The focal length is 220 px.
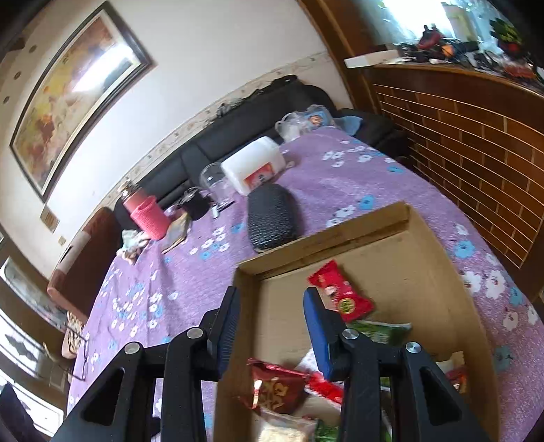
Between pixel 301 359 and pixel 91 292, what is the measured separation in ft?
5.411

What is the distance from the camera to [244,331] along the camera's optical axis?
0.202 m

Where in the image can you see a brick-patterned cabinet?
(483, 153)

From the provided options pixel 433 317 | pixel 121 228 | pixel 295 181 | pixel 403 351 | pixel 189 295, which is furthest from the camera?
pixel 121 228

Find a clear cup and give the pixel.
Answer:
(214, 180)

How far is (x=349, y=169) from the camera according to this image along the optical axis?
12.84 inches

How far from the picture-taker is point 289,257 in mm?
233

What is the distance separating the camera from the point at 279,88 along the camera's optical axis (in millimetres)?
1238

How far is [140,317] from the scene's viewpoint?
1.051 ft

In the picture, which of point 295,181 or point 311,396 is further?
point 295,181

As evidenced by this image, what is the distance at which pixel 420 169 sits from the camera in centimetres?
86.9

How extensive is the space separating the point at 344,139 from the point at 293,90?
106.0cm

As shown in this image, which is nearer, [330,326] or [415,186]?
[330,326]

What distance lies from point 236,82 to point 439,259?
5.320ft

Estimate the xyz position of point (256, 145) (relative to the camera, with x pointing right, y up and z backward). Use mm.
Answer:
(-31, 150, -409)

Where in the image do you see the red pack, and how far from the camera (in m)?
(339, 296), 0.174 m

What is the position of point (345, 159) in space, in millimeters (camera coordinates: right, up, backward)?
(130, 111, -355)

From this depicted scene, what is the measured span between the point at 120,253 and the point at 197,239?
0.395 meters

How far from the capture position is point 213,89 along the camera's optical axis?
1.315 m

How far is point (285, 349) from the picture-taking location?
0.177 m
